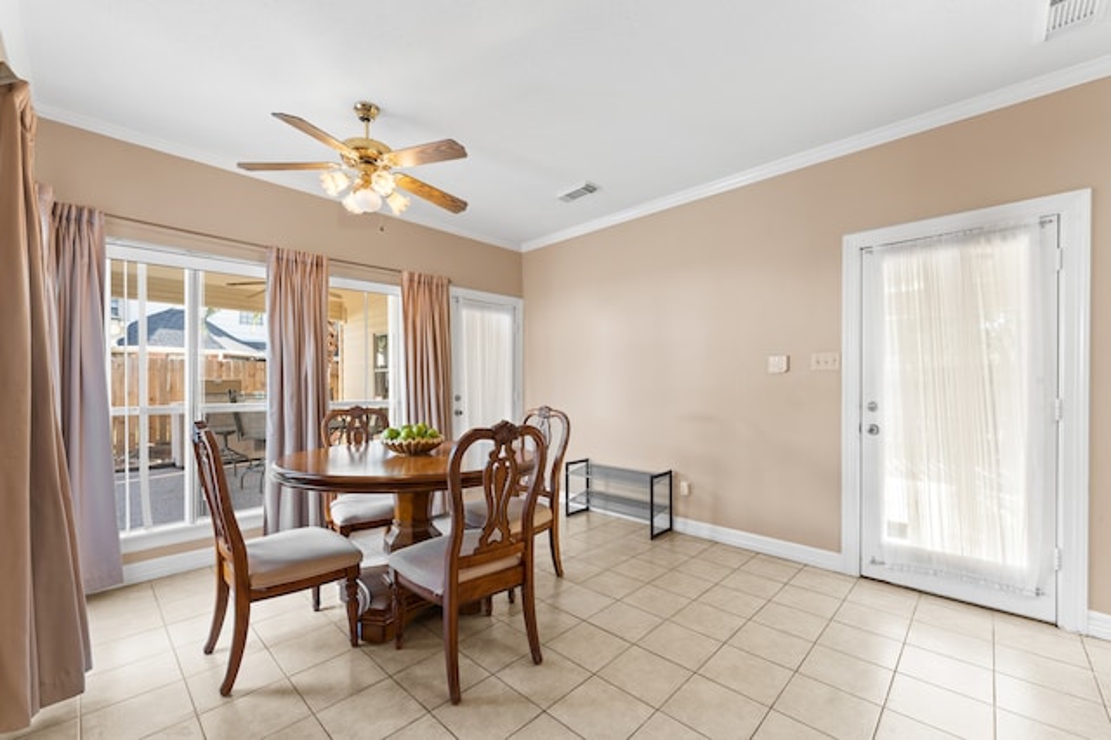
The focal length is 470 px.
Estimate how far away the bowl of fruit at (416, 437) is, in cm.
255.7
